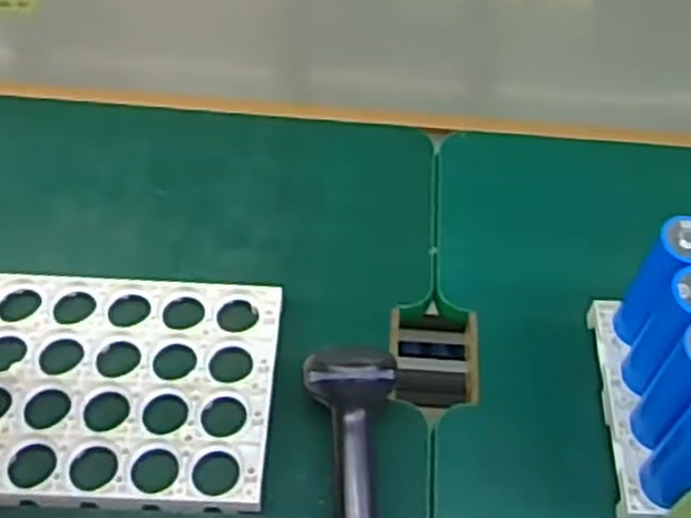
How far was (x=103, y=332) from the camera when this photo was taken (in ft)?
2.20

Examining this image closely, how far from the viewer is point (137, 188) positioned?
2.521 ft

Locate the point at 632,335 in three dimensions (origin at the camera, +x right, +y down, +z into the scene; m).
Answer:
(0.223, 0.060, 0.654)

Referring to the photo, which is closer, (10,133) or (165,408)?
(165,408)

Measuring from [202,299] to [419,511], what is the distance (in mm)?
236

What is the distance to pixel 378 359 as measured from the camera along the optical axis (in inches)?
24.00

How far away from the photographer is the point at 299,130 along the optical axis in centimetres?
82.6

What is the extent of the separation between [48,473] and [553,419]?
1.229 ft

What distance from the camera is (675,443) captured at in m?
0.54

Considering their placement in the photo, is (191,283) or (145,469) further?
(191,283)

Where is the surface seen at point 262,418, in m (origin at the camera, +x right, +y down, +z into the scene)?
(-0.060, 0.116, 0.628)

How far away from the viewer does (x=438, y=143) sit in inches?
32.18

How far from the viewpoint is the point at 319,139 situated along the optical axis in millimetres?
823

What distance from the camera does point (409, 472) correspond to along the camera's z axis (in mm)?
627

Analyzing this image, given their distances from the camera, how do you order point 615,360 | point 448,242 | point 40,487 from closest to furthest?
1. point 40,487
2. point 615,360
3. point 448,242

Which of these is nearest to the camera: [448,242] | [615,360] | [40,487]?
[40,487]

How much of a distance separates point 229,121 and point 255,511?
38.0 cm

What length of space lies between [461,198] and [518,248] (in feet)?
0.23

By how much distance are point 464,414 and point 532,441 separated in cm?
5.6

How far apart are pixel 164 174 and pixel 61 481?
0.963 ft

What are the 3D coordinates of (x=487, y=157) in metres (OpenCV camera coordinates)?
(0.139, -0.099, 0.823)

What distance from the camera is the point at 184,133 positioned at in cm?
80.8

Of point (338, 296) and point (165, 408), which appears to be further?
point (338, 296)
